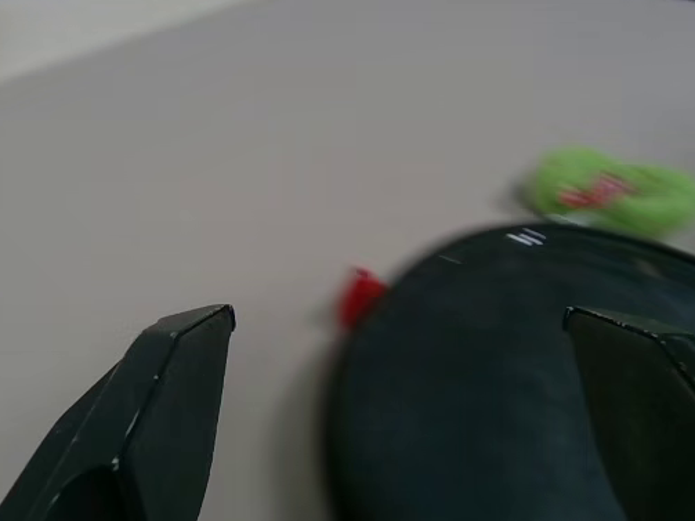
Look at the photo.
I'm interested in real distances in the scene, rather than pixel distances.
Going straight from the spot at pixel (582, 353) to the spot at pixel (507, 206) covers 20 centimetres.
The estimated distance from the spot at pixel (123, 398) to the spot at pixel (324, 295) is 16 centimetres.
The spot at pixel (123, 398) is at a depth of 7 centimetres.
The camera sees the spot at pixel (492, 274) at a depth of 22 centimetres.
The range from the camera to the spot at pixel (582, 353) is 10 centimetres.
